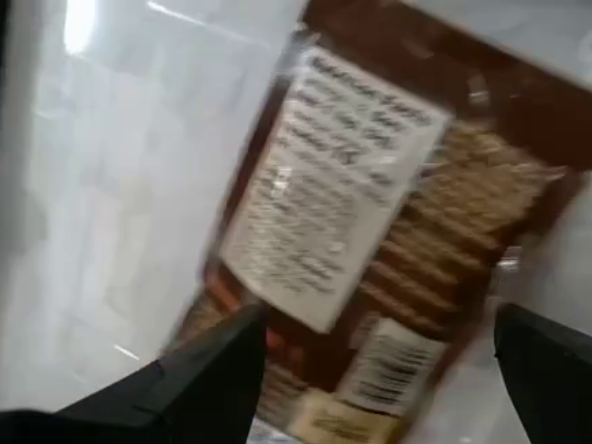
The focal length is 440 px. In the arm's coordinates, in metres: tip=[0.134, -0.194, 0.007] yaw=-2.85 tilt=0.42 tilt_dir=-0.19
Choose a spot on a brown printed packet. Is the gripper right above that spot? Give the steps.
Brown printed packet: pixel (375, 245)
Going straight down, the gripper lands at: (395, 311)
Error right in the image ≈ -0.006 m
Error up in the image ≈ 0.016 m
Image right, in the arm's axes = (cos(yaw), sin(yaw)) = (cos(-2.85), sin(-2.85)) = (-0.958, -0.287)
Image up, in the arm's axes = (-sin(yaw), cos(yaw)) = (0.287, -0.958)
Move = error right · image right + error up · image up = -0.006 · (-0.958, -0.287) + 0.016 · (0.287, -0.958) = (0.010, -0.014) m
Target = tip + move = (0.134, -0.194) + (0.010, -0.014) = (0.144, -0.208) m
Distance to move = √(0.010² + (-0.014)²) = 0.017 m
Lined up (within 0.02 m)? 0.017 < 0.02, so yes
